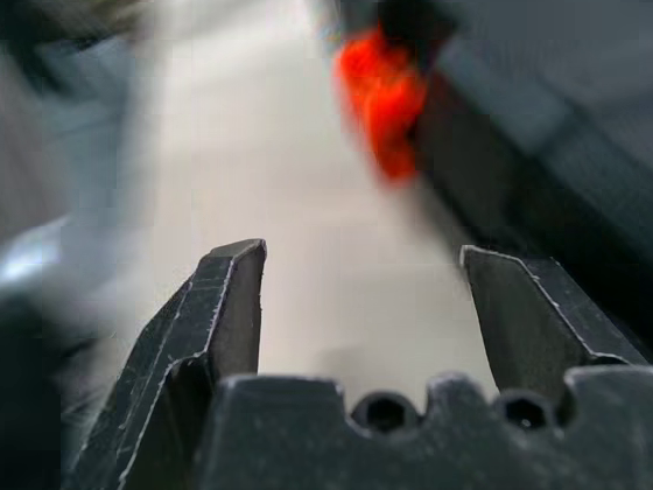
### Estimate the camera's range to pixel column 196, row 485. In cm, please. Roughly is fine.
Pixel column 196, row 485 sits about 5 cm away.

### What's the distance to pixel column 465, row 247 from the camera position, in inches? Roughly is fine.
Around 4 in.

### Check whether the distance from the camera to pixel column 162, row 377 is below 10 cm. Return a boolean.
True

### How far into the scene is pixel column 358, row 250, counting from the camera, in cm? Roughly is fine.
15 cm.

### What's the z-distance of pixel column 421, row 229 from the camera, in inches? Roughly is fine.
I'd estimate 6 in.

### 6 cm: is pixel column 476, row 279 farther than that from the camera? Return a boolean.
True

